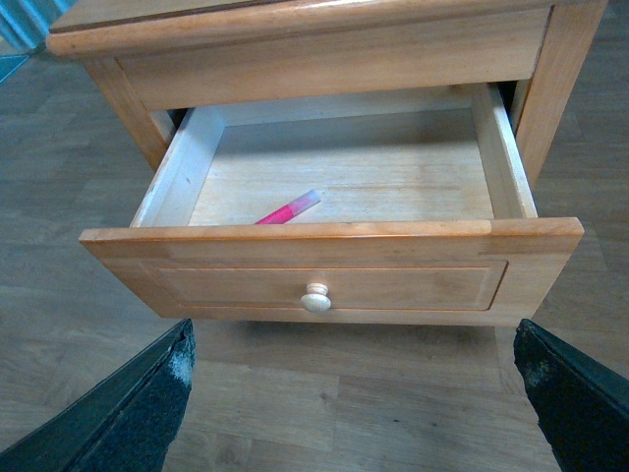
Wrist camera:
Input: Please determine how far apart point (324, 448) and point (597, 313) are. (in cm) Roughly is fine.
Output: Approximately 47 centimeters.
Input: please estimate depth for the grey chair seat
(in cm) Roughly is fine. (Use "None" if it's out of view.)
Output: None
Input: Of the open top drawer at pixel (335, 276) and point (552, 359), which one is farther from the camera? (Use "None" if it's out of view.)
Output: It's the open top drawer at pixel (335, 276).
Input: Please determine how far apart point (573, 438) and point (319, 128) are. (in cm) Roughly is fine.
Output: That's roughly 47 centimeters.
